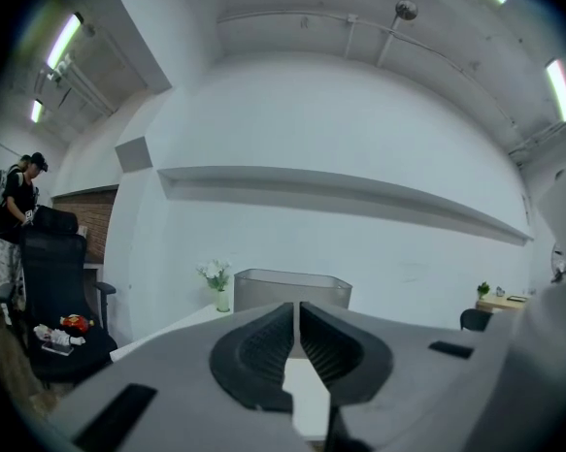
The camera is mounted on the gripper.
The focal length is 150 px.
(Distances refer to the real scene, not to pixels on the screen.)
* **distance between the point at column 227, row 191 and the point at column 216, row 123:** 44.7 cm
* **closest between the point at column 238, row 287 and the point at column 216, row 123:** the point at column 238, row 287
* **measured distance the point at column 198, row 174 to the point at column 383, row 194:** 112.5 cm
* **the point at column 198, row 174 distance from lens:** 80.1 cm
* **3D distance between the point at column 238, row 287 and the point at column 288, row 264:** 40.4 cm
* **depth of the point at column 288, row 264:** 75.0 cm
